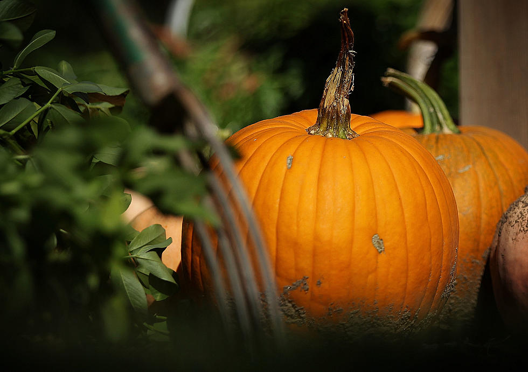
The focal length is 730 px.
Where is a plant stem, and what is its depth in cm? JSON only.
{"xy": [338, 91], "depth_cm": 81.1}
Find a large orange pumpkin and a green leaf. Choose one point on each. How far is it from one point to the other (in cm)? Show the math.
Large orange pumpkin: at (345, 211), depth ≈ 75.8 cm
Green leaf: at (131, 289), depth ≈ 72.7 cm
Offset across the image ≈ 22.9 cm
Depth offset = 75.8 - 72.7 = 3.1 cm
Straight-line distance = √(offset across the image² + depth offset²) = √(22.9² + 3.1²) = 23.1 cm
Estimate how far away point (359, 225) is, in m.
0.76
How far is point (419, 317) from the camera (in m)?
0.81
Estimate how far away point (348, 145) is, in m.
0.80
